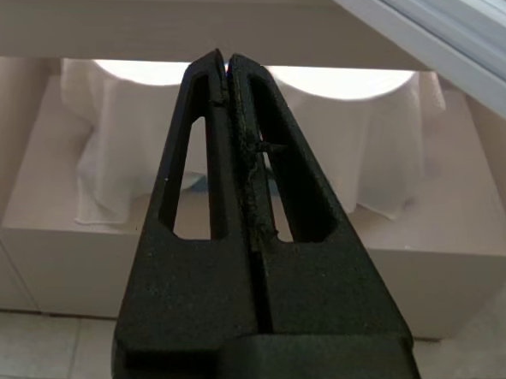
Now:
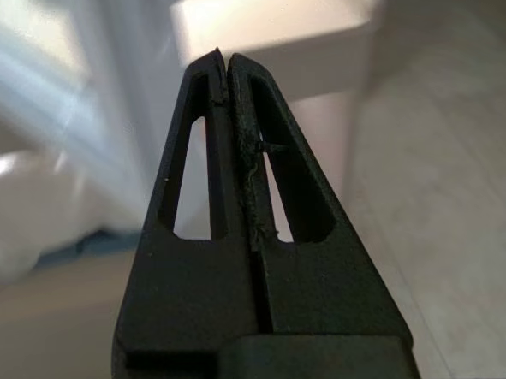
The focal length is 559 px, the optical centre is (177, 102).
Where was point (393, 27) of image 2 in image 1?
out of view
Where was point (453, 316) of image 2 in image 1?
out of view
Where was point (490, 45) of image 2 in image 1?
out of view
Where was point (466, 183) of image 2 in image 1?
out of view
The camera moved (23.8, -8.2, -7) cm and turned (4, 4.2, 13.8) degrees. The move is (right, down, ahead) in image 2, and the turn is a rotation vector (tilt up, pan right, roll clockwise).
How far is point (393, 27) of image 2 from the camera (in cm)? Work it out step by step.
Match in image 1: out of view, so can't triangulate
Depth by eye ~ 178.1 cm
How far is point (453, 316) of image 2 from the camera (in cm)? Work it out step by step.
Match in image 1: out of view, so can't triangulate
Depth by eye ~ 119.4 cm
